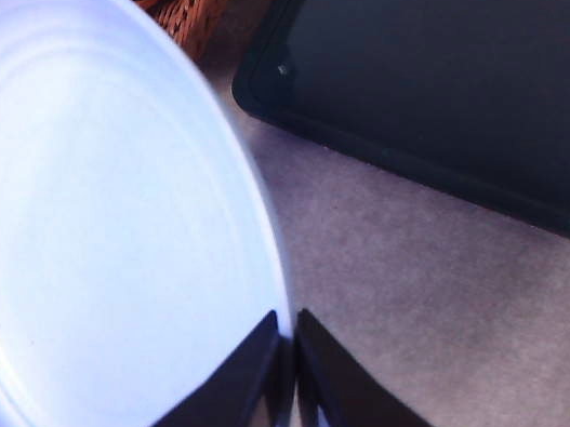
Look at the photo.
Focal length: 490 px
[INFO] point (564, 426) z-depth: 24 centimetres.
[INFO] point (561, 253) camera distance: 26 centimetres.
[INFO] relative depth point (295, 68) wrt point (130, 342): 19 centimetres.
